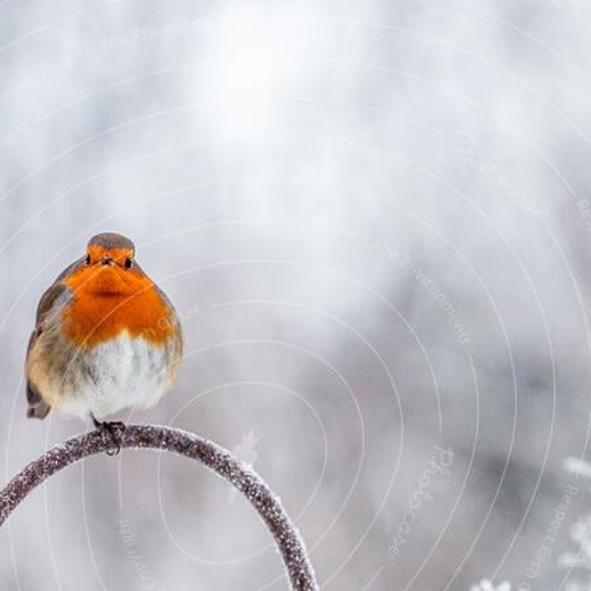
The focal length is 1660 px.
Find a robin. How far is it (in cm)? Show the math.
Position in the image: (101, 337)
Endpoints: (80, 415), (128, 239)
Span in the image = √((128 - 80)² + (415 - 239)²) = 182 px
True span ≈ 10.0 cm
Distance = focal length · true span / span in the image = 1660 · 10.0 / 182 = 91.2 cm
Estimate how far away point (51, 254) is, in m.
1.253
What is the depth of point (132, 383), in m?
0.909
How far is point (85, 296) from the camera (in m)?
0.902
